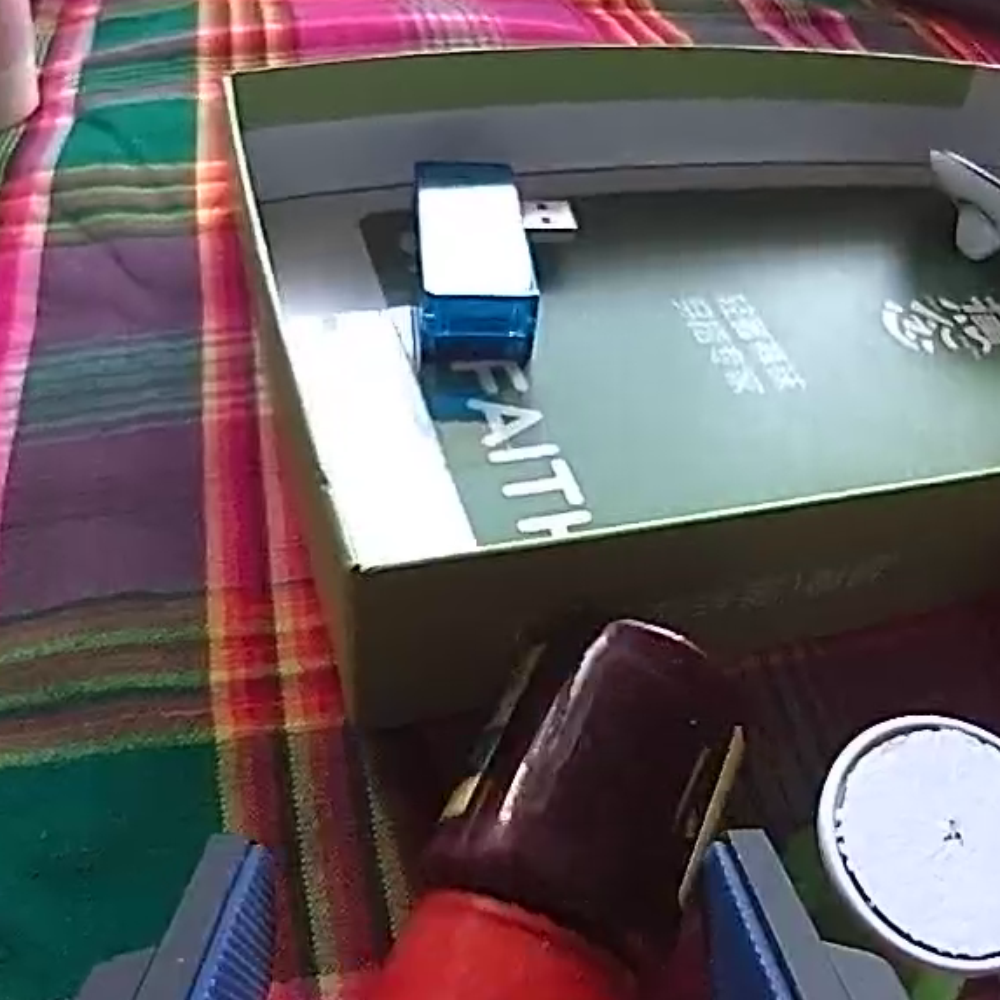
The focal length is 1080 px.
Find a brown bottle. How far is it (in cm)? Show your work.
Location: (599, 793)
Endpoints: (445, 812), (681, 912)
Size in the image = √((681 − 445)² + (912 − 812)²) = 256 px
Physical size ≈ 2.9 cm
Distance from the camera = focal length × physical size ÷ size in the image = 1080 × 2.9 ÷ 256 = 12.2 cm
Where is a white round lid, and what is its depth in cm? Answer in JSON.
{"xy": [948, 845], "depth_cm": 11.3}
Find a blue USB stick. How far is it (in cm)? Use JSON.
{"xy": [477, 260], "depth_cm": 19.9}
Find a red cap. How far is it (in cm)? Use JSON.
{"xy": [494, 993], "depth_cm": 10.5}
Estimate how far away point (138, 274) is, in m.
0.22
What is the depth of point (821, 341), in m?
0.22
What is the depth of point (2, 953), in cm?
12.7
